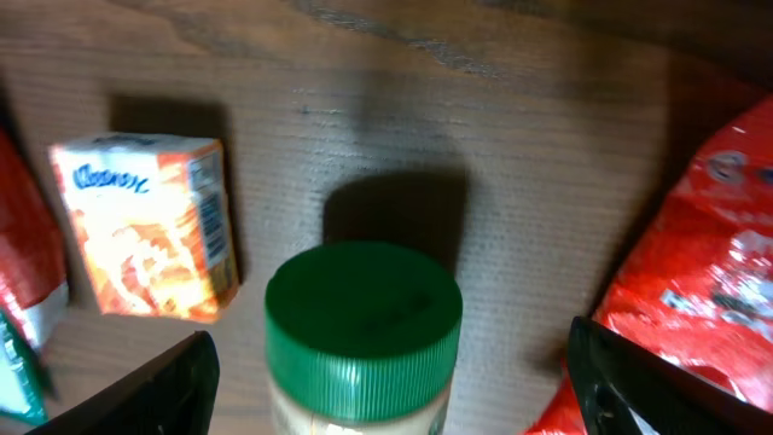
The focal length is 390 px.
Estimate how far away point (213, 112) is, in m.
0.149
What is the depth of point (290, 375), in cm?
11.3
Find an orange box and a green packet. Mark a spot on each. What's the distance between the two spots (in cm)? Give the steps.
Orange box: pixel (140, 183), depth ≈ 13.4 cm
Green packet: pixel (19, 380), depth ≈ 22.4 cm
Difference across the image ≈ 16.4 cm
Depth difference = 22.4 - 13.4 = 9.0 cm
Distance = √(difference across the image² + depth difference²) = √(16.4² + 9.0²) = 18.7 cm
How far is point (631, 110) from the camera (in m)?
0.126
